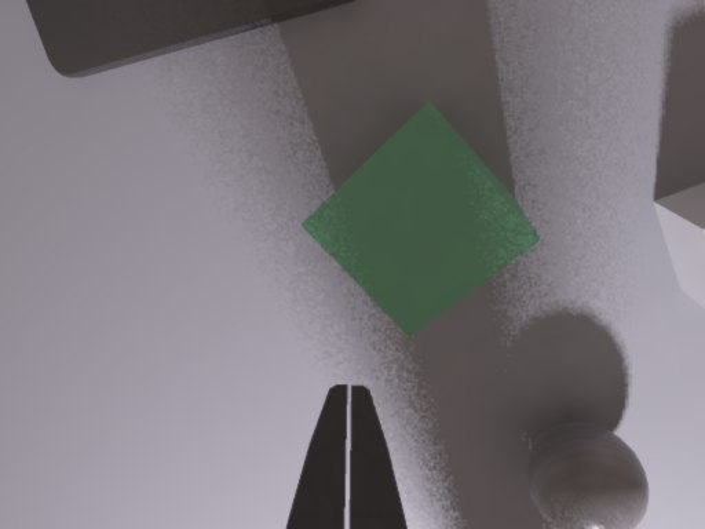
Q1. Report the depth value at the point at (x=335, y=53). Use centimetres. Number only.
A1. 20.7

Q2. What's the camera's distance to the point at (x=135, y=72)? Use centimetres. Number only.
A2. 22.5

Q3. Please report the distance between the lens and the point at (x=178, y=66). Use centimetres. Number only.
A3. 22.1

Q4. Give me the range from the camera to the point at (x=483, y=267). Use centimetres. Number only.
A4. 16.7

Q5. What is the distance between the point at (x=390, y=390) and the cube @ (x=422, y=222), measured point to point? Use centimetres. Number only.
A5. 12.8

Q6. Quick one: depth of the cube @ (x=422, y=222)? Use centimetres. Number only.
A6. 16.5

